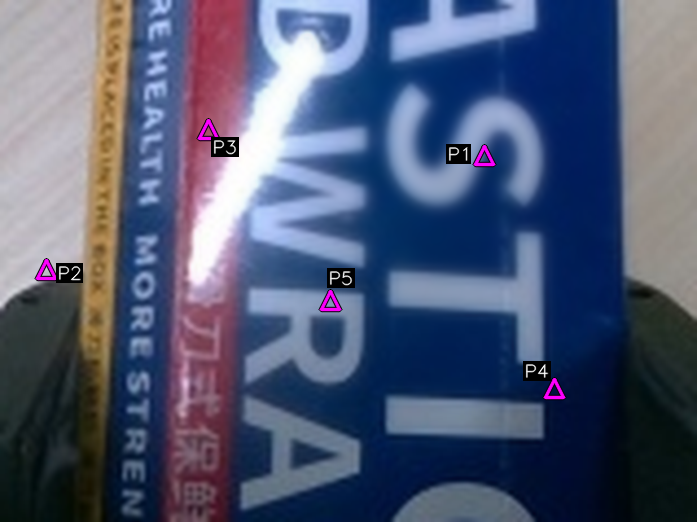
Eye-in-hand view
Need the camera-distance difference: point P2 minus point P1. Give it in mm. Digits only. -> 113
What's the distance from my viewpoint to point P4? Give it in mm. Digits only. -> 87
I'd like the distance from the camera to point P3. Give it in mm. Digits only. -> 86
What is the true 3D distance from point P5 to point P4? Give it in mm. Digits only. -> 21
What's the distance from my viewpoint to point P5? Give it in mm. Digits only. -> 84
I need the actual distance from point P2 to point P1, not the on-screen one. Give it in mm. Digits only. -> 138
